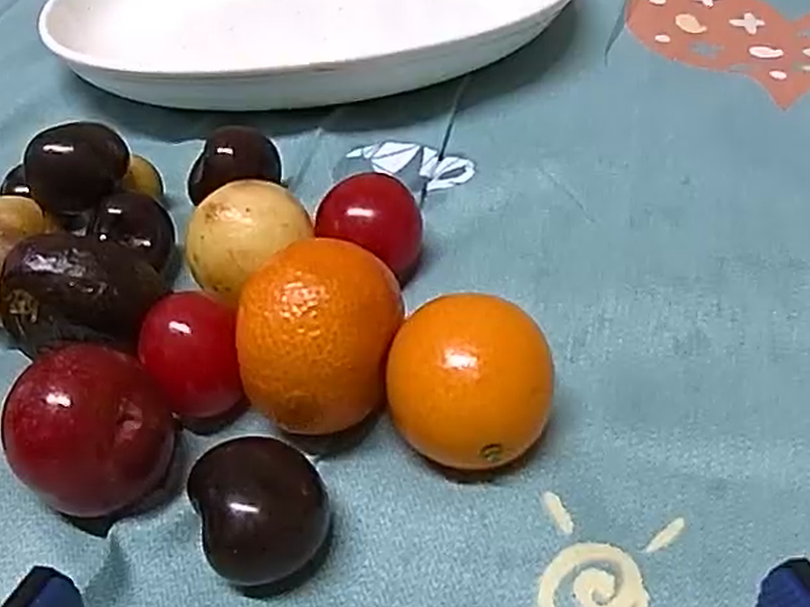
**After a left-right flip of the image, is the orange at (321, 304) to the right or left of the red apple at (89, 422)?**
left

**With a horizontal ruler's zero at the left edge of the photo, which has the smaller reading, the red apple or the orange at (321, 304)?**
the red apple

